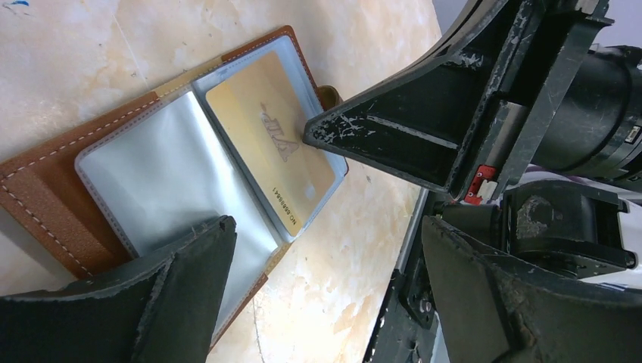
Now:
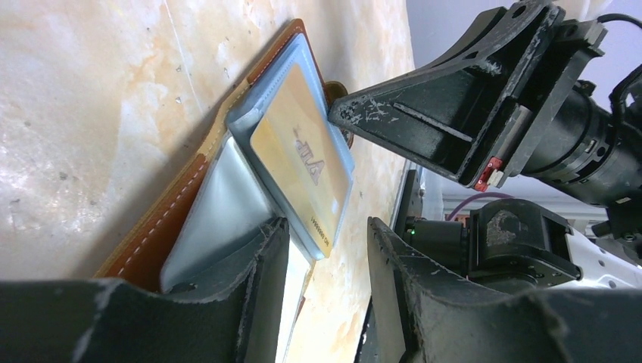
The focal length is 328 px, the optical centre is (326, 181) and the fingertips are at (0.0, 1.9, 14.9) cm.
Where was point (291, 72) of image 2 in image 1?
[266, 55]
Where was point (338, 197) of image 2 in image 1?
[314, 183]
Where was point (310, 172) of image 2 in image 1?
[277, 146]
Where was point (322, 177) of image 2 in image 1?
[294, 158]
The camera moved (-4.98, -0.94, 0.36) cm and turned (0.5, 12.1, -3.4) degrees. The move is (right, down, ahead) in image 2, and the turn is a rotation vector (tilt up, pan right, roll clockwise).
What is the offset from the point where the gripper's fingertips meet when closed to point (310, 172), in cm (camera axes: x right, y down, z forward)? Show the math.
In image 1: (277, 146)
Lens distortion: small
With the camera's turn undone = (277, 146) rotated by (-0.5, -12.1, 3.4) degrees = (205, 142)
Disparity in x = 205 - 310 = -105 px
Pixels from centre = 205 - 326 = -121 px
Depth = (focal length · move right - pixels from centre · move ahead) / disparity = (328 · (-4.98) - (-121) · 0.36) / (-105) = (-1633.44 - (-43.56)) / (-105) = -1589.88 / (-105) = 15.1 cm
Right of the camera = (x - centre x) · depth / focal length = (310 - 326) · 15.1 / 328 = -0.7 cm
Down from the camera = (y - centre y) · depth / focal length = (172 - 181) · 15.1 / 328 = -0.4 cm
Offset = (right, down, depth) - fingertips = (-0.7, -0.4, 15.1) - (0.0, 1.9, 14.9) = (-0.7, -2.3, 0.2) cm
Would closing now pinch that exact spot? no
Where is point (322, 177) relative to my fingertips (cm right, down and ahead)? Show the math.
In image 1: (294, 158)
Lens distortion: small
With the camera's turn undone = (294, 158) rotated by (-0.5, -12.1, 3.4) degrees = (223, 156)
Disparity in x = 223 - 322 = -99 px
Pixels from centre = 223 - 326 = -103 px
Depth = (focal length · move right - pixels from centre · move ahead) / disparity = (328 · (-4.98) - (-103) · 0.36) / (-99) = (-1633.44 - (-37.08)) / (-99) = -1596.36 / (-99) = 16.1 cm
Right of the camera = (x - centre x) · depth / focal length = (322 - 326) · 16.1 / 328 = -0.2 cm
Down from the camera = (y - centre y) · depth / focal length = (177 - 181) · 16.1 / 328 = -0.2 cm
Offset = (right, down, depth) - fingertips = (-0.2, -0.2, 16.1) - (0.0, 1.9, 14.9) = (-0.2, -2.1, 1.2) cm
Would closing now pinch that exact spot? no
